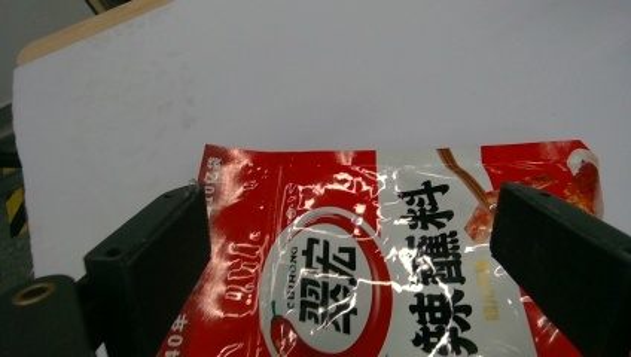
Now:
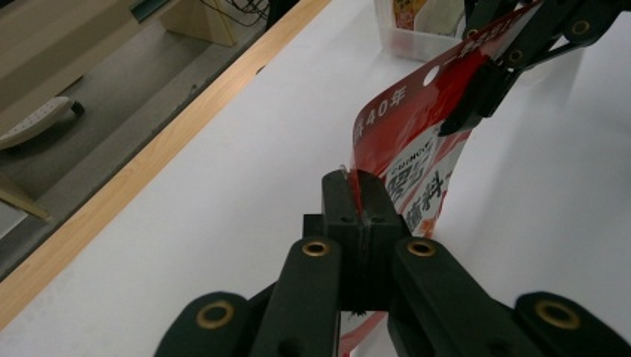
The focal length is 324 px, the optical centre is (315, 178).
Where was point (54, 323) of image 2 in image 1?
[139, 42]
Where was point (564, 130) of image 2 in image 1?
out of view
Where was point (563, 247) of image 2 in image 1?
out of view
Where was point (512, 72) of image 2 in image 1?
moved
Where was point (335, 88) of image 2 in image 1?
out of view
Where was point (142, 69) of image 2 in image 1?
out of view
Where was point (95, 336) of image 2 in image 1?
[175, 61]
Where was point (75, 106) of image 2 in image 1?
out of view
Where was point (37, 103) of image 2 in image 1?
out of view
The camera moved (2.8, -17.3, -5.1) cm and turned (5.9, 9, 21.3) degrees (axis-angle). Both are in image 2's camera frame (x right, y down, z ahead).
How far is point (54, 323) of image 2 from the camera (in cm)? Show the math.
In image 1: (139, 42)
Lens distortion: small
With the camera's turn undone = (139, 42) rotated by (-5.9, -9, -21.3) degrees = (37, 154)
Shift in y = 154 − 323 = -169 px
Pixels from centre = 154 − 178 = -24 px
Depth = (focal length × move down − pixels from centre × move ahead) / shift = (324 × (-17.3) − (-24) × (-5.1)) / (-169) = (-5605.2 − 122.4) / (-169) = -5727.6 / (-169) = 33.9 cm
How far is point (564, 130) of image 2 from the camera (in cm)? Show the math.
In image 1: out of view, so can't triangulate
Depth ≈ 34.3 cm
